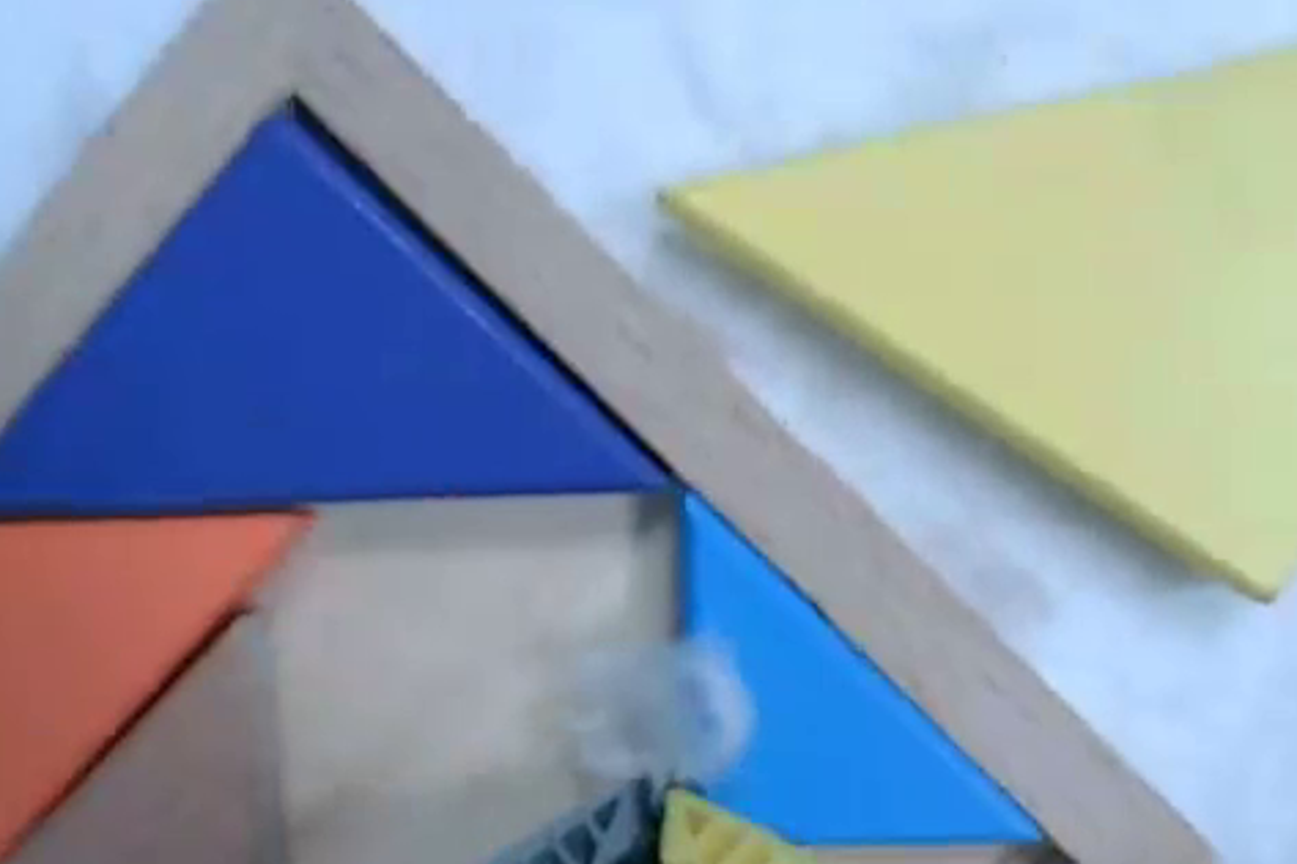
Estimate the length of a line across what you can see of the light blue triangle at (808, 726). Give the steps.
True size ≈ 1.9 cm
Opposite edges: (731, 808), (870, 663)
Size in the image = √((870 - 731)² + (808 - 663)²) = 201 px
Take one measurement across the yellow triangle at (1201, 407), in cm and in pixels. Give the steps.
True size ≈ 4.7 cm
Opposite edges: (1132, 86), (1241, 590)
Size in the image = √((1241 - 1132)² + (590 - 86)²) = 516 px
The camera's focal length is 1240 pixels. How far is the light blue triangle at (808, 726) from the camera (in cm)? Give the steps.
Depth = focal length × true size / size in the image = 1240 × 1.9 / 201 = 11.7 cm
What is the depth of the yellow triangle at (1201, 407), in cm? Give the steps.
Depth = focal length × true size / size in the image = 1240 × 4.7 / 516 = 11.3 cm
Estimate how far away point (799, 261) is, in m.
0.112
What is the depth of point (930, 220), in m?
0.112
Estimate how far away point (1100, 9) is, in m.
0.115
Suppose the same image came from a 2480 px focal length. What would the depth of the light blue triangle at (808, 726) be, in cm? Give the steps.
Depth = focal length × true size / size in the image = 2480 × 1.9 / 201 = 23.4 cm
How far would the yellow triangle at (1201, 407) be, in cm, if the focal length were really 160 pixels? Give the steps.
Depth = focal length × true size / size in the image = 160 × 4.7 / 516 = 1.5 cm
